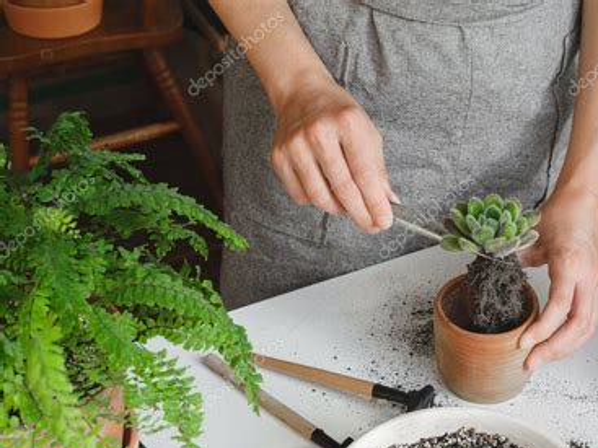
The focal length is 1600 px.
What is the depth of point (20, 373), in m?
1.17
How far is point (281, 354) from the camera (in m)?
1.55
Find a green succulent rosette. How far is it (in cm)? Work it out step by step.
Pixel: (491, 227)
Edges: (445, 227), (538, 222)
Apparent span = √((538 - 445)² + (227 - 222)²) = 93 px
True span ≈ 8.3 cm
Distance from the camera = focal length · true span / apparent span = 1600 · 8.3 / 93 = 142.8 cm
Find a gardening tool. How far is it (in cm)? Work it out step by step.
Pixel: (349, 383)
Edges: (253, 359), (432, 401)
Apparent span = √((432 - 253)² + (401 - 359)²) = 184 px
True span ≈ 17.1 cm
Distance from the camera = focal length · true span / apparent span = 1600 · 17.1 / 184 = 148.7 cm
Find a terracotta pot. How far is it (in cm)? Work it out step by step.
Pixel: (478, 351)
Edges: (442, 287), (507, 398)
Apparent span = √((507 - 442)² + (398 - 287)²) = 129 px
True span ≈ 11.8 cm
Distance from the camera = focal length · true span / apparent span = 1600 · 11.8 / 129 = 146.4 cm
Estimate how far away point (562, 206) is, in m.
1.56
